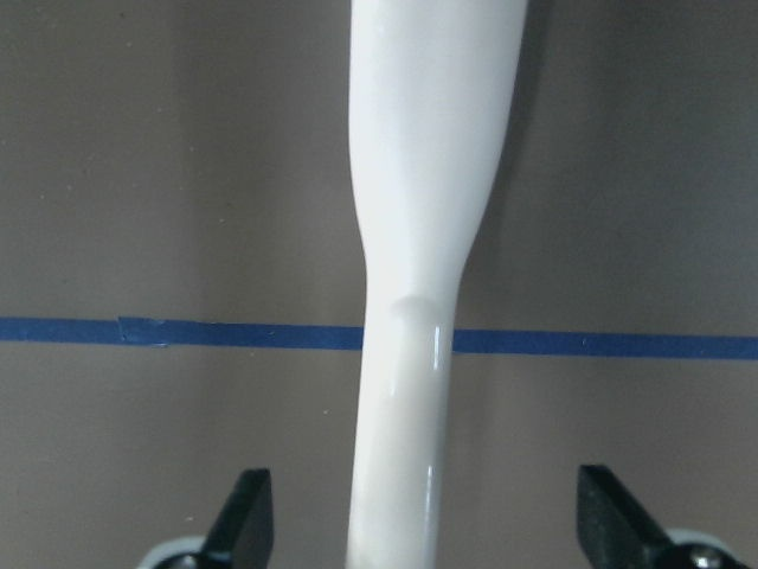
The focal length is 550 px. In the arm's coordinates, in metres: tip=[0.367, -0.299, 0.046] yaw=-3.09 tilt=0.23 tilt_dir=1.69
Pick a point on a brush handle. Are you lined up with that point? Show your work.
Brush handle: at (416, 356)
Going straight down, the gripper lands at: (423, 486)
Offset right in the image ≈ -0.003 m
Offset up in the image ≈ 0.046 m
Image right, in the arm's axes = (cos(yaw), sin(yaw)) = (cos(-3.09), sin(-3.09)) = (-0.999, -0.052)
Image up, in the arm's axes = (-sin(yaw), cos(yaw)) = (0.052, -0.999)
Move = offset right × image right + offset up × image up = -0.003 × (-0.999, -0.052) + 0.046 × (0.052, -0.999) = (0.005, -0.046) m
Target = tip + move = (0.367, -0.299) + (0.005, -0.046) = (0.372, -0.345) m
Length of the move = √(0.005² + (-0.046)²) = 0.046 m
Lined up (within 0.02 m)? 0.046 ≥ 0.02, so no
